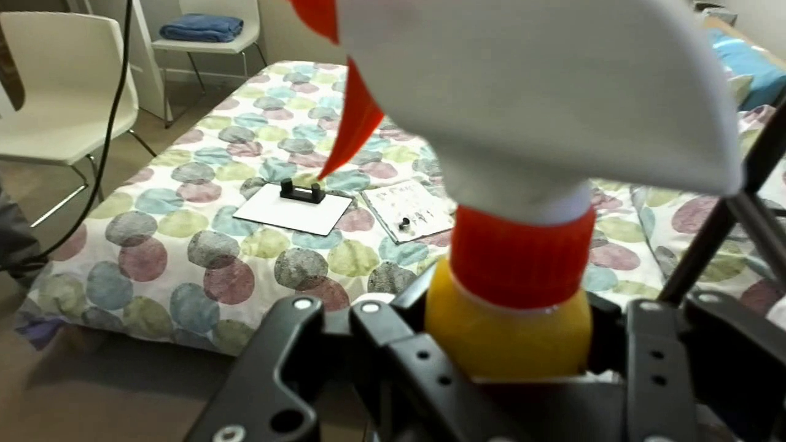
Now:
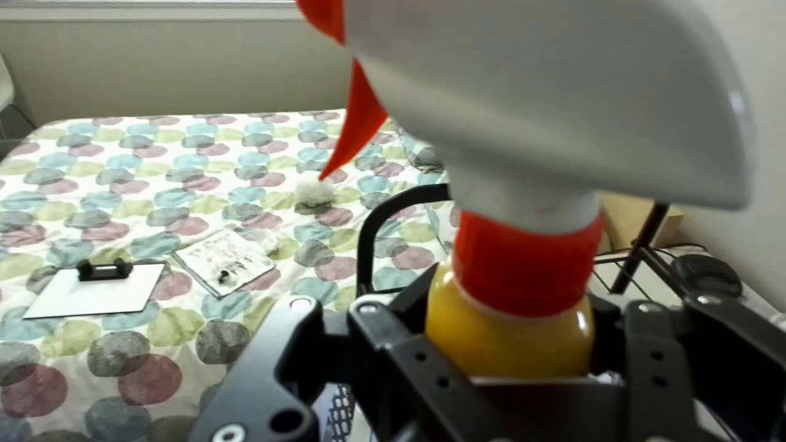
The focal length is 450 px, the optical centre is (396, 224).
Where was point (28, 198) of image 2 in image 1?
[254, 119]
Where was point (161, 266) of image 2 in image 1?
[349, 200]
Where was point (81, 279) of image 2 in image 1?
[282, 195]
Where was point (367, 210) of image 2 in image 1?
hidden
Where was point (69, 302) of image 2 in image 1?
[269, 212]
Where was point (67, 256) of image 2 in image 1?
[274, 173]
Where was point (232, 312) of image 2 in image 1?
[407, 260]
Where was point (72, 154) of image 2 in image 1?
[293, 89]
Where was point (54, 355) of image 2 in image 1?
[250, 254]
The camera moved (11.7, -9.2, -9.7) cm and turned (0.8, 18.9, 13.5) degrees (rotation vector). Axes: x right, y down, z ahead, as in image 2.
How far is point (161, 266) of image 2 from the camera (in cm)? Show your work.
In image 1: (349, 200)
Lens distortion: small
With the camera's turn undone = (349, 200) rotated by (-0.8, -18.9, -13.5) degrees = (185, 236)
Parallax in y = 236 − 266 = -30 px
Pixels from centre = 236 − 224 = 12 px
Depth = (focal length × move down − pixels from centre × move ahead) / parallax = (450 × (-9.2) − 12 × (-9.7)) / (-30) = (-4140 − (-116.4)) / (-30) = -4023.6 / (-30) = 134.1 cm
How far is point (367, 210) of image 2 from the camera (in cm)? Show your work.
In image 1: hidden, so can't triangulate
Depth by eye ≈ 164.4 cm
